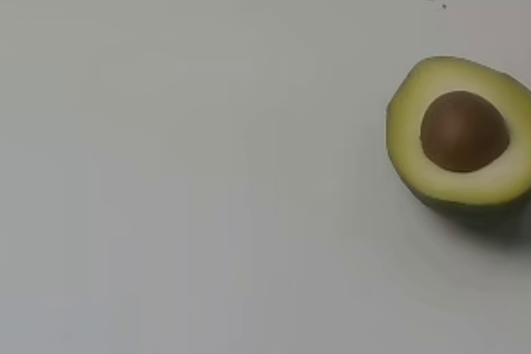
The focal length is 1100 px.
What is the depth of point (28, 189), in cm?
45.5
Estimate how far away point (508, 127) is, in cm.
41.7
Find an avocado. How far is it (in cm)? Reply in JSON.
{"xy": [470, 131], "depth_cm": 41.0}
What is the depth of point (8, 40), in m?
0.511
